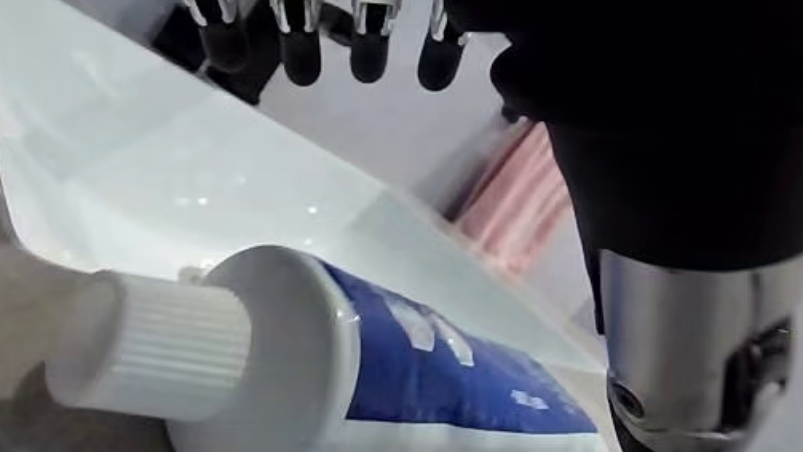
How wide does the white ribbed cap measure in cm? Just the number. -> 3.2
distance from camera to the white ribbed cap in cm? Just the number. -> 8.1
